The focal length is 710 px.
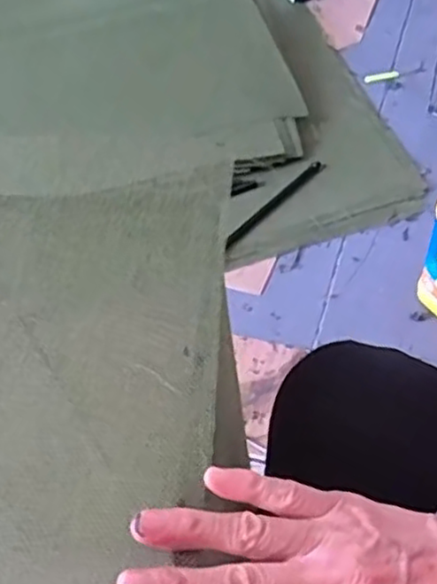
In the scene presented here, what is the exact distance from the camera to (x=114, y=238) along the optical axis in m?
0.39

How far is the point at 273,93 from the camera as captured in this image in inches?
48.88

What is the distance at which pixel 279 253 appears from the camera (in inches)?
44.24

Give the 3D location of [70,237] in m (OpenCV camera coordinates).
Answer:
(-0.077, -0.027, 0.394)

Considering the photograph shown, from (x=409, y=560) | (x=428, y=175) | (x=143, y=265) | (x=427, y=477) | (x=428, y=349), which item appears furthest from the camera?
(x=428, y=175)

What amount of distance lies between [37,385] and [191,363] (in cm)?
7.2

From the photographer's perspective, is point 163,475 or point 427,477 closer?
point 163,475

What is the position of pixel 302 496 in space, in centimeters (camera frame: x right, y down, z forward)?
(3.7, 8.9, 29.9)

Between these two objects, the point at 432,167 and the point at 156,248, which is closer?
the point at 156,248

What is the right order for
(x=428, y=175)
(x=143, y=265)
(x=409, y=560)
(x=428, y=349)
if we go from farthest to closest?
(x=428, y=175)
(x=428, y=349)
(x=143, y=265)
(x=409, y=560)

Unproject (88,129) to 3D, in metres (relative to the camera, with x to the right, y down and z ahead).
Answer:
(-0.217, -0.267, 1.313)

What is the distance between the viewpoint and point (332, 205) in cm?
116.5

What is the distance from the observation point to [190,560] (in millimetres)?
281

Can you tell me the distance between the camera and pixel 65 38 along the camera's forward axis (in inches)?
49.21

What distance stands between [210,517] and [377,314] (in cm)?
78.8

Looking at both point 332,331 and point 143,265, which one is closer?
point 143,265

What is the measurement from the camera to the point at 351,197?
1174mm

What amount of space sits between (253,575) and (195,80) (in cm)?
106.4

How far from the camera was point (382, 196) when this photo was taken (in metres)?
1.17

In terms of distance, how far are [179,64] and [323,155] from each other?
0.27 metres

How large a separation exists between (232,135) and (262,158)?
0.07m

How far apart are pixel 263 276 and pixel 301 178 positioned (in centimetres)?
20.0

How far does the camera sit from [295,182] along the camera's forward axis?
119.0 centimetres
